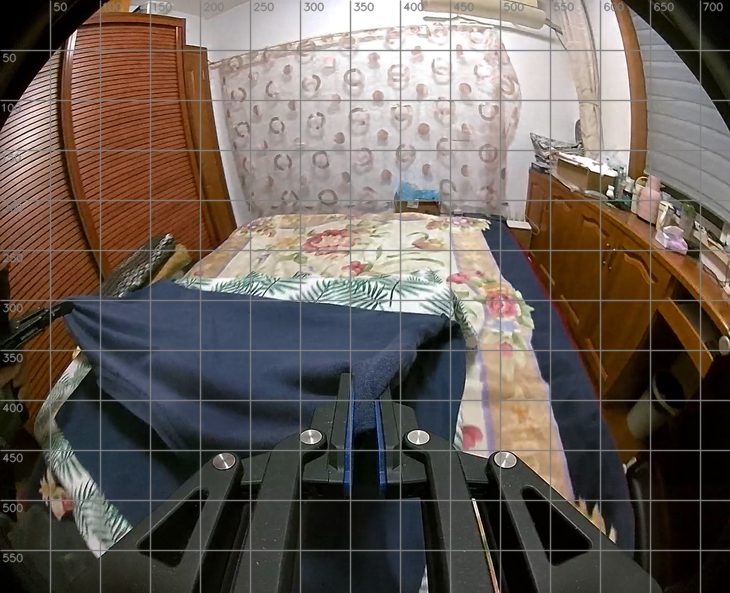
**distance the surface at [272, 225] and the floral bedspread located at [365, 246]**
About 0.63 meters

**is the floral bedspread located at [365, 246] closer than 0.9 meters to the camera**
Nope

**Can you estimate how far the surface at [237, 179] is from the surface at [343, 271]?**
About 1.78 meters

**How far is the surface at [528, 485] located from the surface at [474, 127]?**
About 2.20 meters

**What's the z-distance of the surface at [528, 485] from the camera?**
About 0.05 meters

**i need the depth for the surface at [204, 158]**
About 1.18 meters

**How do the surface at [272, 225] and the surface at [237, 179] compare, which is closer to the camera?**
The surface at [272, 225]

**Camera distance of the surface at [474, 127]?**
About 1.62 meters

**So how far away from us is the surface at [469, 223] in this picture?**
About 1.41 meters

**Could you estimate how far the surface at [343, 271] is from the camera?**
About 1.09 meters

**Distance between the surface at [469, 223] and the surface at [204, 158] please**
About 1.46 meters

